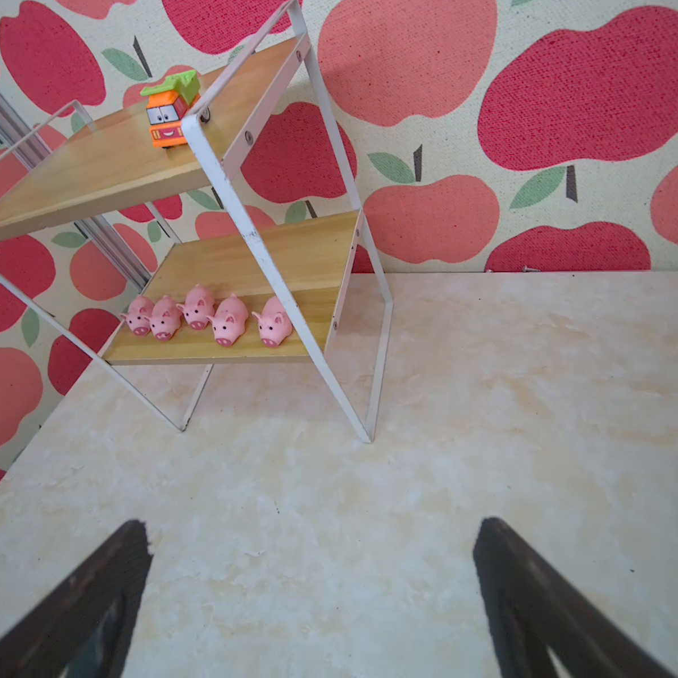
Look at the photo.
Question: If a box is put right beside the pig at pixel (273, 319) on its left-hand side in the picture, is it horizontally closer to the green-and-orange toy truck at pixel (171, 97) than the pig is?
Answer: Yes.

Question: If horizontal pixel positions are counted from the image's left edge, is the green-and-orange toy truck's value smaller or larger than the gripper's?
Answer: Smaller.

Question: Scrolling through this picture from its upper end, which of the green-and-orange toy truck or the pig do you come across first?
Answer: The green-and-orange toy truck.

